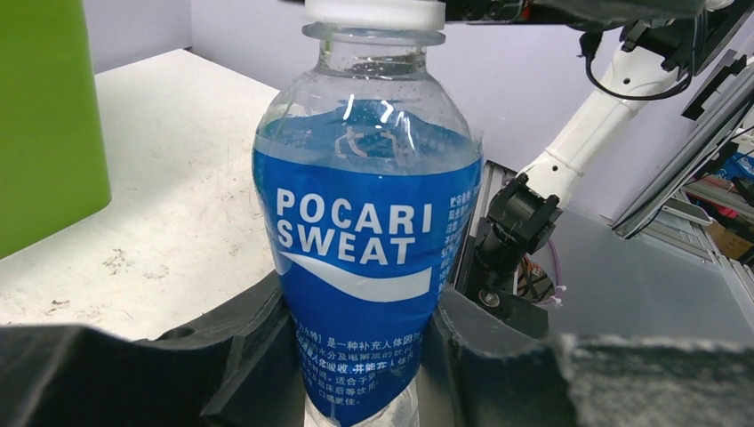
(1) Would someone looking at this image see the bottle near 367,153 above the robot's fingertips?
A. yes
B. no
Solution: A
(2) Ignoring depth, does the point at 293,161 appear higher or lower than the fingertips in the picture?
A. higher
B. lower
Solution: A
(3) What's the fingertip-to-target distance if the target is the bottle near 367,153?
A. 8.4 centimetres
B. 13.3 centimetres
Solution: A
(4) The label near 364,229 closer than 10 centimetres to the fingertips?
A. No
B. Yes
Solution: B
